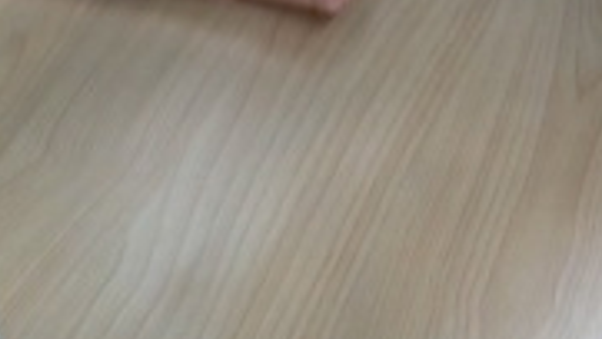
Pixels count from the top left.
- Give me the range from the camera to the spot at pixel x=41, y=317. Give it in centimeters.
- 23.4 cm
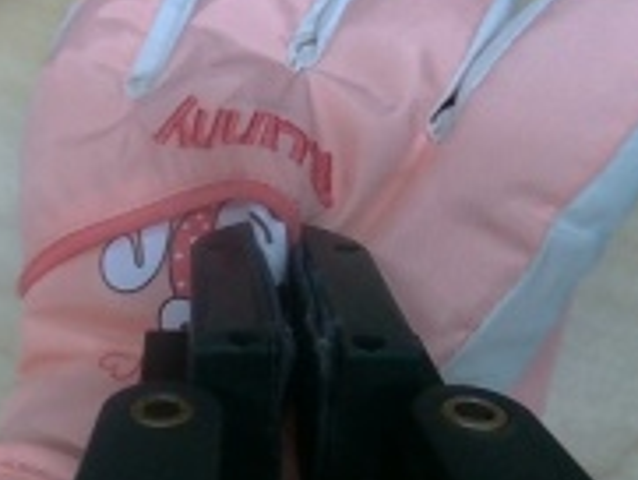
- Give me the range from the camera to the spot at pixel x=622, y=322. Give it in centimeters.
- 17.4 cm
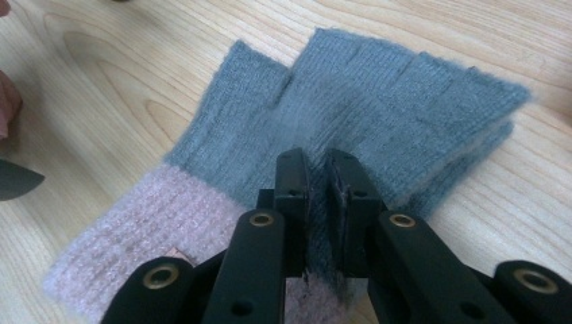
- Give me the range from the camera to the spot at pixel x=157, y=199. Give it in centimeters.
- 13.6 cm
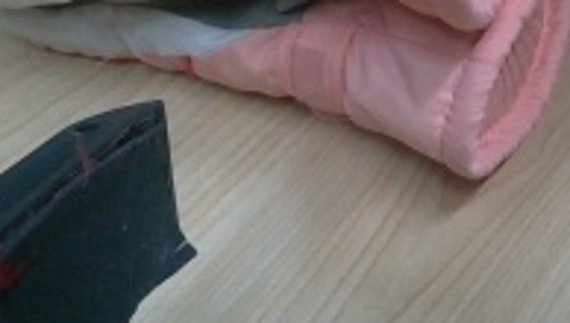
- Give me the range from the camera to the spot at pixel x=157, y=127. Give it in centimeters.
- 8.8 cm
